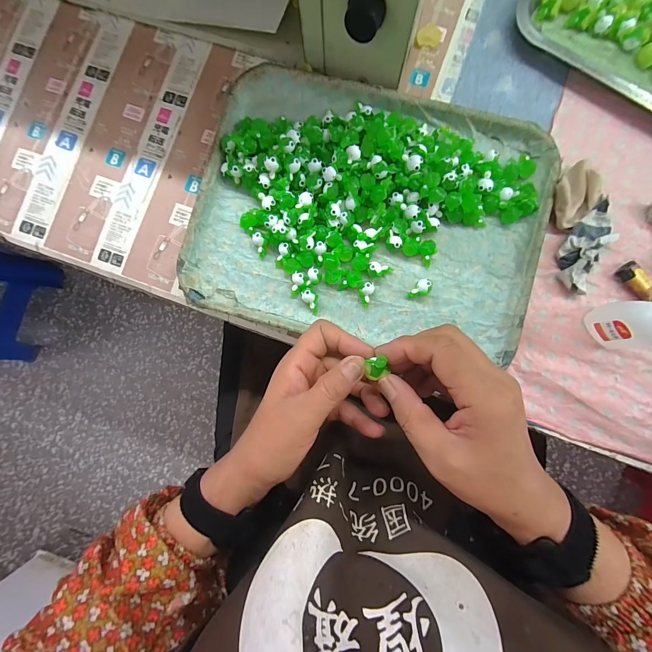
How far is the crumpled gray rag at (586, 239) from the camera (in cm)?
30.6
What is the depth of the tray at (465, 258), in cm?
31.7
